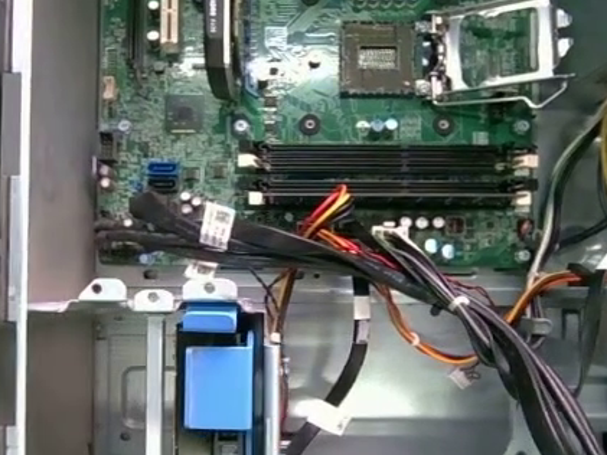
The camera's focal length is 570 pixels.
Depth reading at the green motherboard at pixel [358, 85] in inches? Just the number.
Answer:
13.1
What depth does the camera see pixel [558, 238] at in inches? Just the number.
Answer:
13.5
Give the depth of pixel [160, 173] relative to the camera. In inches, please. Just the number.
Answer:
12.3
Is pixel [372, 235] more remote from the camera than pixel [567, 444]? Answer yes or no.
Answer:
Yes
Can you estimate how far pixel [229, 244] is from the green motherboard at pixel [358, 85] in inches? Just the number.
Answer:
5.3
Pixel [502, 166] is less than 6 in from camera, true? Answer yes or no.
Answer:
No
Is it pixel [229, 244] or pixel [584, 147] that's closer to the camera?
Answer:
pixel [229, 244]
